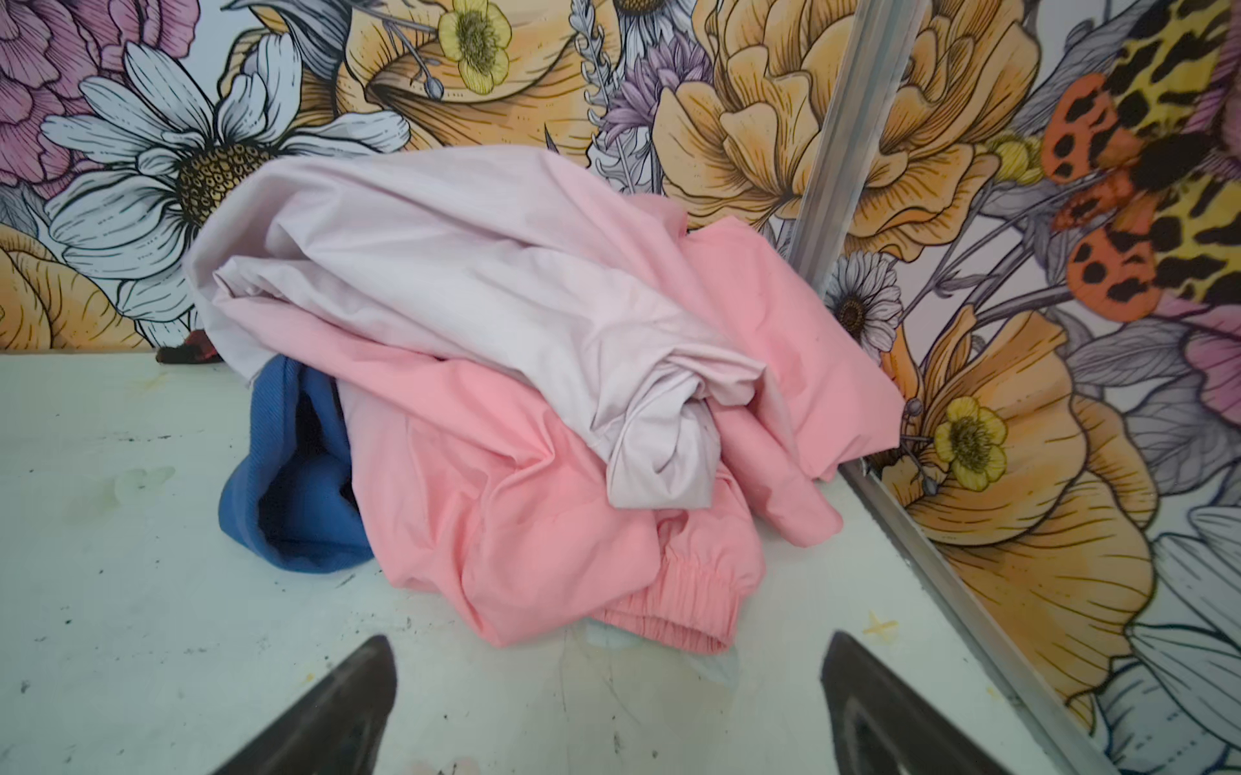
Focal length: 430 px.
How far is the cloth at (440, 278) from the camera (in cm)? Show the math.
Physical size ≈ 30.3 cm
Endpoints: (224, 202), (753, 389)
Size in the image = sqrt((753 - 224)^2 + (389 - 202)^2) = 561 px
Distance = focal length * physical size / size in the image = 430 * 30.3 / 561 = 23.2 cm
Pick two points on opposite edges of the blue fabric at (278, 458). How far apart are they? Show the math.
Physical size ≈ 10.6 cm
Endpoints: (260, 372), (303, 571)
Size in the image = sqrt((303 - 260)^2 + (571 - 372)^2) = 204 px
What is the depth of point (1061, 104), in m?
0.265
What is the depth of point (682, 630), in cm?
22.2
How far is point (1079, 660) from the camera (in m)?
0.263
